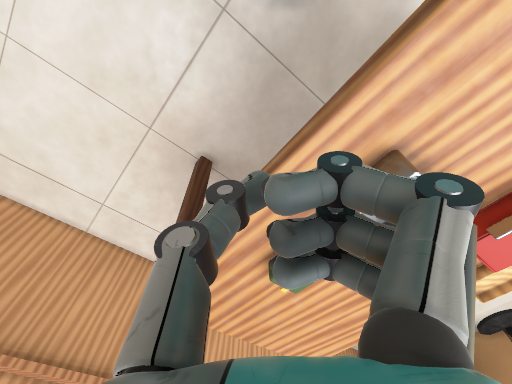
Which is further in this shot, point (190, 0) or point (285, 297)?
point (190, 0)

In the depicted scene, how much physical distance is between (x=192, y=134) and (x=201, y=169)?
7.13 inches

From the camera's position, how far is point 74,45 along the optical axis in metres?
1.049

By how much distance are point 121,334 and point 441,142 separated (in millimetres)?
1650

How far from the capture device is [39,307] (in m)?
1.268

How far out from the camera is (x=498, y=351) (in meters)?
2.328

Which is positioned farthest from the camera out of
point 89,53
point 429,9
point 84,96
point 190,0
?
point 84,96

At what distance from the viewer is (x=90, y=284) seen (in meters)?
1.478

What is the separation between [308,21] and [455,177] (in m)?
1.155

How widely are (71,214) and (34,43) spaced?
0.915m

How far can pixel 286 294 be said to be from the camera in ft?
2.399

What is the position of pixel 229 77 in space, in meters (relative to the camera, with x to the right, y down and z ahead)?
(-0.113, -0.487, 1.129)

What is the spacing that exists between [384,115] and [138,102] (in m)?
1.087

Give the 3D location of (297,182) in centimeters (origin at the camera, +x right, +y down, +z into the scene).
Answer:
(1.2, -0.3, 7.7)

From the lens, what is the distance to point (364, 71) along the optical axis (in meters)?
0.418

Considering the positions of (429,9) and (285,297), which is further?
(285,297)

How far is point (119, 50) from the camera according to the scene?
1.062 meters

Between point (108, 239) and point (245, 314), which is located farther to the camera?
point (108, 239)

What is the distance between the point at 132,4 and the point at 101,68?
286mm

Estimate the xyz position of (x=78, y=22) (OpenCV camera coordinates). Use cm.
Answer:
(-67.1, -64.1, 100.4)

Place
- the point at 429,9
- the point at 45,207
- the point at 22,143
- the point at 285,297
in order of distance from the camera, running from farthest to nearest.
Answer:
the point at 45,207, the point at 22,143, the point at 285,297, the point at 429,9

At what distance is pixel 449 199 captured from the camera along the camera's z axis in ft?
0.205

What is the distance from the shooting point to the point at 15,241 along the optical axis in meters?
1.378
